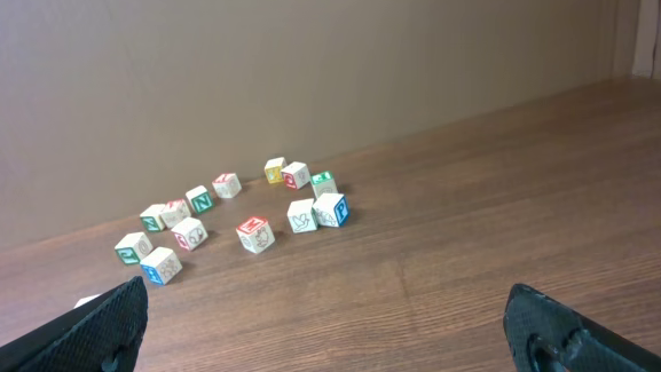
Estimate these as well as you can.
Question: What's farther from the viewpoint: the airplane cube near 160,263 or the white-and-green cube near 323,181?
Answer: The white-and-green cube lies farther out.

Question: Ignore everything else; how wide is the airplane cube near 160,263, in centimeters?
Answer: Maybe 4cm.

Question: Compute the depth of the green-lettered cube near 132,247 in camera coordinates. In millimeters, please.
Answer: The depth is 488mm.

